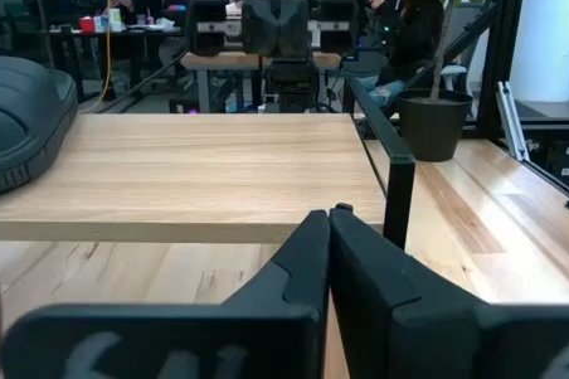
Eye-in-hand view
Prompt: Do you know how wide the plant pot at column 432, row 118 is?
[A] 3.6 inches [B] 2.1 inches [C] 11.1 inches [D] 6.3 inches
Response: A

